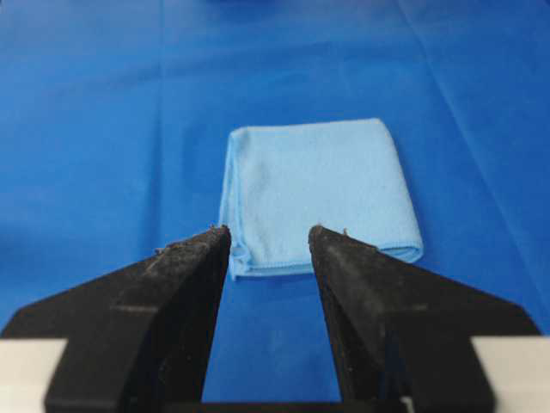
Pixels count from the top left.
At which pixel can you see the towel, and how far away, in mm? (320, 194), 445 mm
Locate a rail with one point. no rail visible
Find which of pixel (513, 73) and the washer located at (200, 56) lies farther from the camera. not in view
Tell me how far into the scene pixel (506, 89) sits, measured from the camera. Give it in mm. 548 mm
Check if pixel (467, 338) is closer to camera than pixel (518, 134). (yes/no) yes
